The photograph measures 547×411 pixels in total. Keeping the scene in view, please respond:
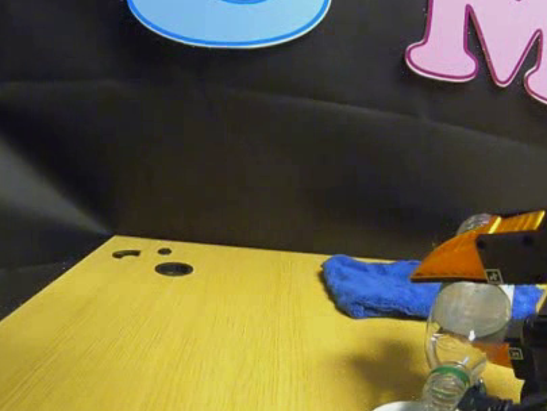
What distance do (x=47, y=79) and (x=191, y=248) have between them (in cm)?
39.0

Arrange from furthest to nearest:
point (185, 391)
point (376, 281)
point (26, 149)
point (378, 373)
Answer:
point (26, 149)
point (376, 281)
point (378, 373)
point (185, 391)

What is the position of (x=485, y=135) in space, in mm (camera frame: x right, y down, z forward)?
(341, -130, 619)

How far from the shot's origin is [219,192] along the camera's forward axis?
65.9cm

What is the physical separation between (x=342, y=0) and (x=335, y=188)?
319 mm

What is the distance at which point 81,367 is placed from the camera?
12.28 inches

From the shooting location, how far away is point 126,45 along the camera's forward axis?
0.551 metres

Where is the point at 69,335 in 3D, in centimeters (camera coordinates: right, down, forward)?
(-19.4, 14.3, 36.3)

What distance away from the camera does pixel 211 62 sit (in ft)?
1.877

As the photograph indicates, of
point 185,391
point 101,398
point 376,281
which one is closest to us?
point 101,398

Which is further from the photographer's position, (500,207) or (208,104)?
(500,207)

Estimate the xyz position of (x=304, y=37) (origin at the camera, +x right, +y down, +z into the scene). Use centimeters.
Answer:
(5.3, -26.8, 56.4)

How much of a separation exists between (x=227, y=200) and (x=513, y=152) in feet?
1.588

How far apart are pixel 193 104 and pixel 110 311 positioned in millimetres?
348

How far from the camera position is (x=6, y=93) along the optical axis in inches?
21.87

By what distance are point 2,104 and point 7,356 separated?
46.6cm

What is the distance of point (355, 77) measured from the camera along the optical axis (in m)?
0.589

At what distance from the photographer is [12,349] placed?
0.311 metres

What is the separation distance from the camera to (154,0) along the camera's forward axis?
0.518 meters

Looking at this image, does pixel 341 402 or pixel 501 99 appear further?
pixel 501 99

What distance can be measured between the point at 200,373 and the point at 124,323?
0.124 metres

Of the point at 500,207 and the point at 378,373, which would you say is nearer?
the point at 378,373

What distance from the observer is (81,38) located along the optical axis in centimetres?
53.9
